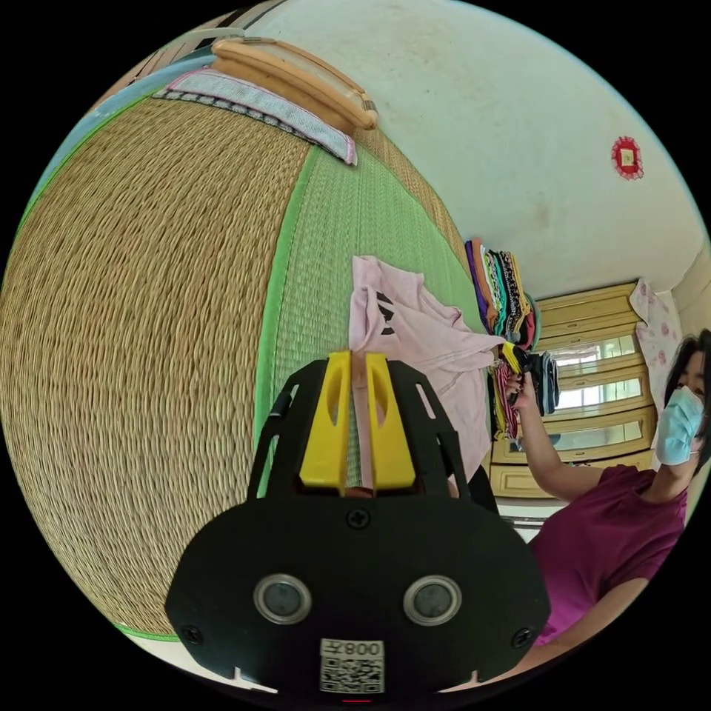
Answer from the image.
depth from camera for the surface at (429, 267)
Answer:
530 mm.
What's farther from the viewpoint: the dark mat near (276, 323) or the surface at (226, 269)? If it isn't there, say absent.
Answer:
absent
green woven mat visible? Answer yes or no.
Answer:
Yes.
